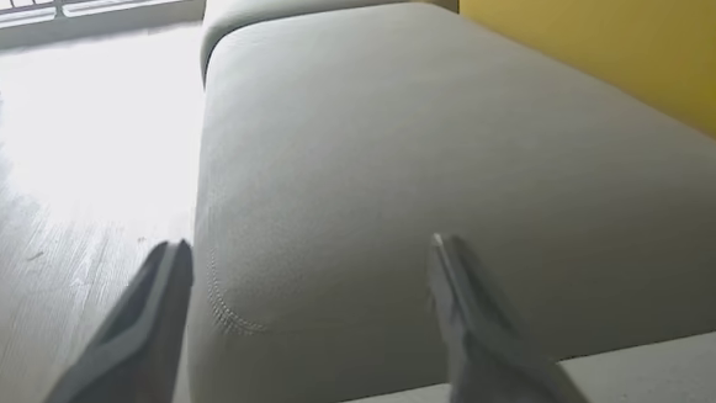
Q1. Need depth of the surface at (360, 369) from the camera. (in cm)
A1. 48.4 cm

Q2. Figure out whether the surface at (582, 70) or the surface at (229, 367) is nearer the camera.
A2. The surface at (229, 367)

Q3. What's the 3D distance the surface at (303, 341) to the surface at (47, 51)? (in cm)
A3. 298.3 cm

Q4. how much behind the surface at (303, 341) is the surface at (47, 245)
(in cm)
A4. 77.7 cm

